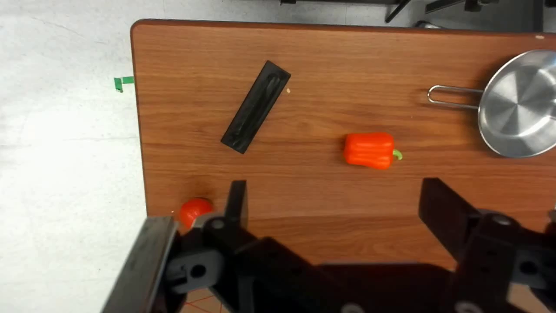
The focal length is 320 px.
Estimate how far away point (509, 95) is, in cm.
41.1
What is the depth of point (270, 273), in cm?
8.4
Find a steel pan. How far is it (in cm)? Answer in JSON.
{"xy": [516, 104], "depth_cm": 41.4}
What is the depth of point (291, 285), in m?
0.079
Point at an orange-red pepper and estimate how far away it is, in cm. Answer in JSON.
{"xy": [369, 150], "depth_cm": 39.1}
